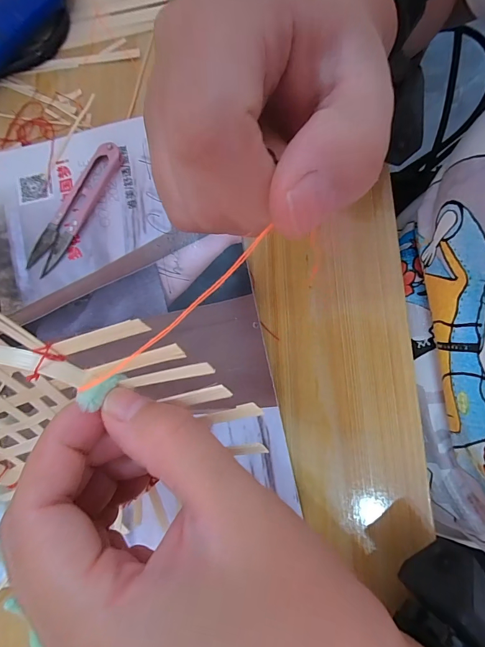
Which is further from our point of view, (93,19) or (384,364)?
(93,19)

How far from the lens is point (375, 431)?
0.215 metres

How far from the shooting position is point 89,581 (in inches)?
3.38

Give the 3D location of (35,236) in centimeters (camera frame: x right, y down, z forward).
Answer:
(-14.4, -6.1, 24.2)

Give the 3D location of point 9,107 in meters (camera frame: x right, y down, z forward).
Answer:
(-0.177, -0.164, 0.264)

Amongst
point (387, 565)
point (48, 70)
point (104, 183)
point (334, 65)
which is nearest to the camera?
point (334, 65)

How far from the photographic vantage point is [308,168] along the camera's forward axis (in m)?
0.078

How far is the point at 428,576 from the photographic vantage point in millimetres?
166

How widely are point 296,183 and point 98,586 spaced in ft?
0.354

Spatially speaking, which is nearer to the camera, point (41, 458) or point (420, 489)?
point (41, 458)

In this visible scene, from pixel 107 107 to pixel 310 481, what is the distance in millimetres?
301

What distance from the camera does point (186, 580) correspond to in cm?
9.1

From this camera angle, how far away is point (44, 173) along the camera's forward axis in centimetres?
25.0

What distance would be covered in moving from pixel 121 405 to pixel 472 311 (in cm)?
18.0

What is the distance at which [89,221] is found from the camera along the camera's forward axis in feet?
0.801

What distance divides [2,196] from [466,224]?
30.2 centimetres

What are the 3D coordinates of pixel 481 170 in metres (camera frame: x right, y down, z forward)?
(0.123, -0.078, 0.178)

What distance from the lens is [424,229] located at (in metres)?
0.223

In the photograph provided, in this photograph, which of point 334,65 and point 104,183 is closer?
point 334,65

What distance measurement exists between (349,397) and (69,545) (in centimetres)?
17.3

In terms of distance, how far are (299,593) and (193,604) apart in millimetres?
30

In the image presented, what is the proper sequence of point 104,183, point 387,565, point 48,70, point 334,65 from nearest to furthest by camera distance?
1. point 334,65
2. point 387,565
3. point 104,183
4. point 48,70

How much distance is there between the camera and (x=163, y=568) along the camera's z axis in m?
0.093
